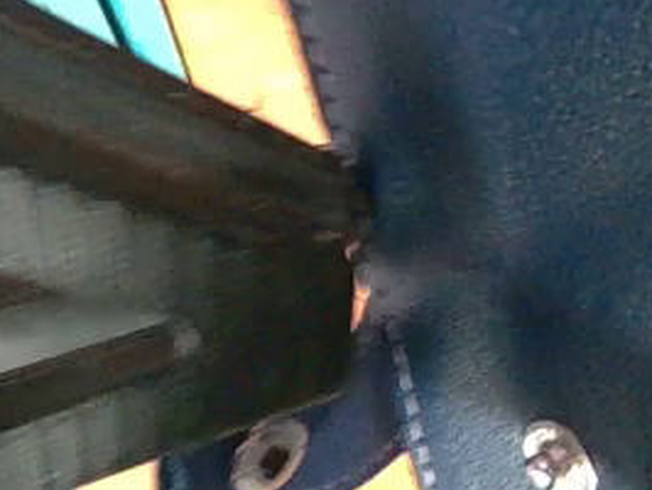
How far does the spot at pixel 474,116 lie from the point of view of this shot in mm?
80

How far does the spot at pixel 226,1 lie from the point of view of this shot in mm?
141

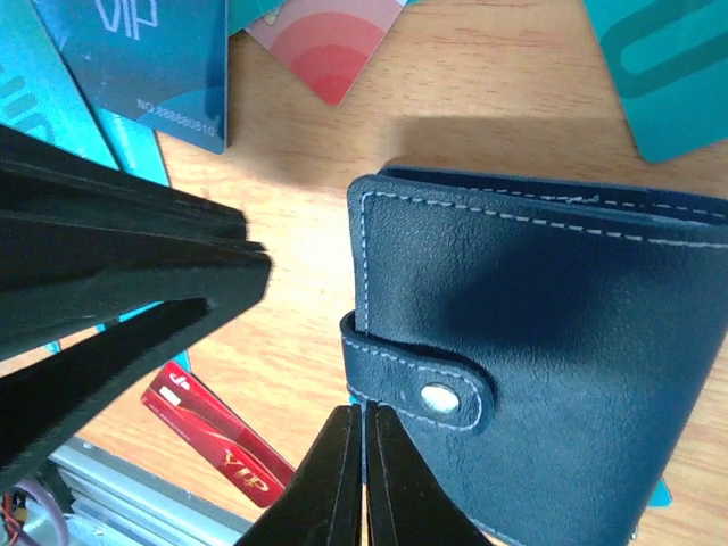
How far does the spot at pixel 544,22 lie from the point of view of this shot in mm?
81

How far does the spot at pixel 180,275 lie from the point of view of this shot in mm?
82

